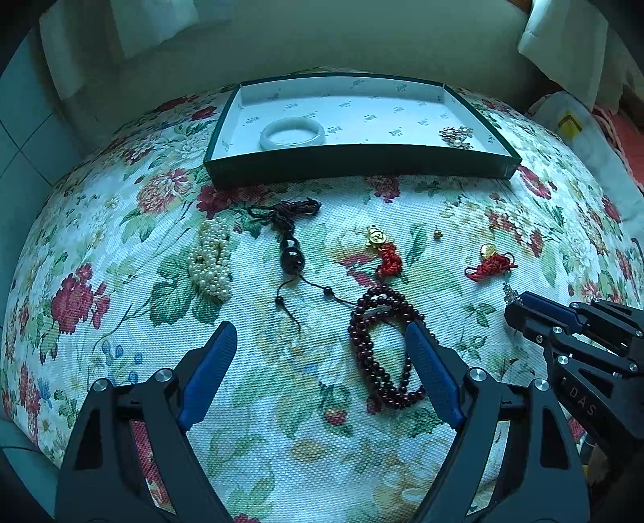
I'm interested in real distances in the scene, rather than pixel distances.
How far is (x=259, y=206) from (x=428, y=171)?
0.16 meters

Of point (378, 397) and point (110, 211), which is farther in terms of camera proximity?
point (110, 211)

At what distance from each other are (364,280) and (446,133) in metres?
0.23

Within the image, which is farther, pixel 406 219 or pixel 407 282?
pixel 406 219

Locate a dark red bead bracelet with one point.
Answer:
(382,346)

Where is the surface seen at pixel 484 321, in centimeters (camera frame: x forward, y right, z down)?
(14.7, 11.7, 4.5)

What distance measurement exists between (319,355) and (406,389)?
0.06m

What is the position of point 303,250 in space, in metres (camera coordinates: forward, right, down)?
(0.177, -0.013, -0.006)

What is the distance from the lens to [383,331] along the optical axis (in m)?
0.15

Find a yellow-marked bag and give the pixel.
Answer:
(571, 124)

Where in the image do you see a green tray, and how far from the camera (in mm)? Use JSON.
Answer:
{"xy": [358, 163], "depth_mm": 202}

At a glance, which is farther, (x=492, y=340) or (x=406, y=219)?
(x=406, y=219)

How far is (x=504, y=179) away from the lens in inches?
8.90

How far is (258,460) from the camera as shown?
0.10 metres

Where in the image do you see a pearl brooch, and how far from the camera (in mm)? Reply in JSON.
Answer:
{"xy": [457, 134], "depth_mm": 241}

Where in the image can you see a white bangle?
(292, 132)

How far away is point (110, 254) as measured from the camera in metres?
0.18

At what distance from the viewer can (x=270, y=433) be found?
11.5 cm

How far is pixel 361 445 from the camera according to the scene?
0.365 ft

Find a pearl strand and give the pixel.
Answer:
[211,261]

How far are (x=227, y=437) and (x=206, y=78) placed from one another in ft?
2.15

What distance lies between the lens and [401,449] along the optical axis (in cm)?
10.8

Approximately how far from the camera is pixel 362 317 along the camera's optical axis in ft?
0.46
